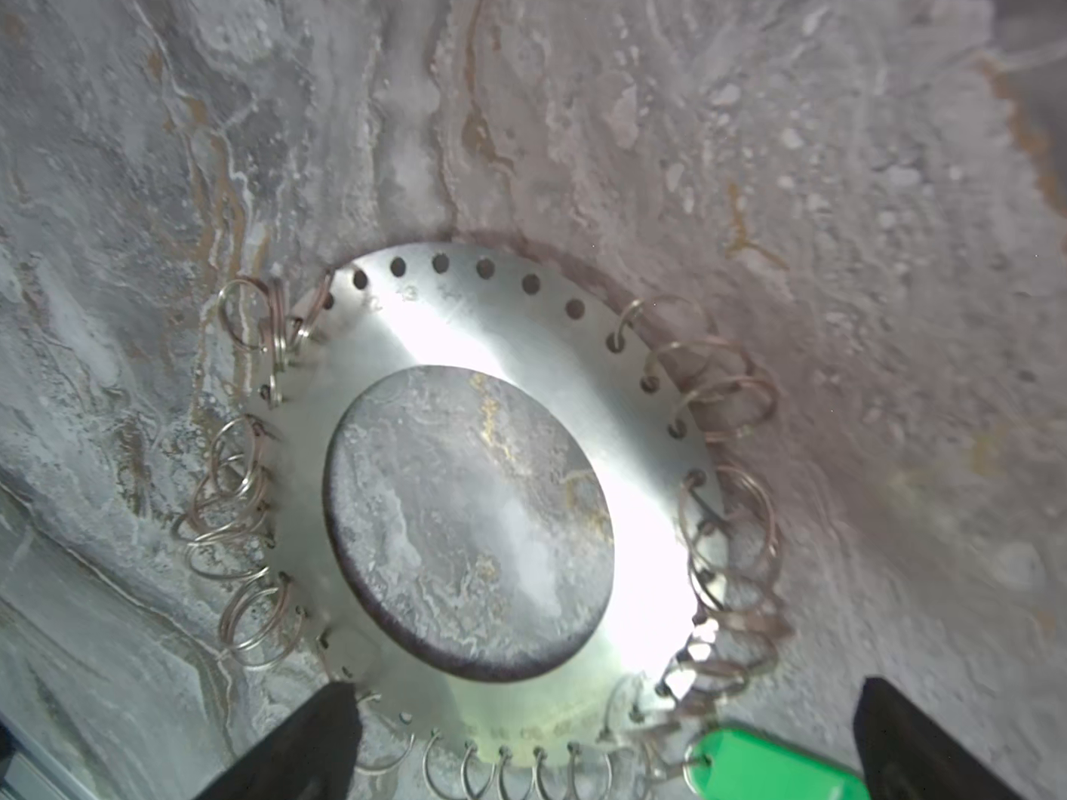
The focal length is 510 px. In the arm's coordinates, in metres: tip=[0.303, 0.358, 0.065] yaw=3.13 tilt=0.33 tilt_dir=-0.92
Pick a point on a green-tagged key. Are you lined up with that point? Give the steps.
Green-tagged key: at (765, 783)
Where the gripper would land: (627, 588)
Error right in the image ~ 0.038 m
Error up in the image ~ -0.049 m
Image right, in the arm's axes = (cos(yaw), sin(yaw)) = (cos(3.13), sin(3.13)) = (-1.000, 0.012)
Image up, in the arm's axes = (-sin(yaw), cos(yaw)) = (-0.012, -1.000)
Move = error right * image right + error up * image up = 0.038 * (-1.000, 0.012) + (-0.049) * (-0.012, -1.000) = (-0.037, 0.049) m
Target = tip + move = (0.303, 0.358) + (-0.037, 0.049) = (0.266, 0.407) m
Distance to move = sqrt((-0.037)**2 + 0.049**2) = 0.061 m
Lined up (within 0.02 m)? 0.061 >= 0.02, so no
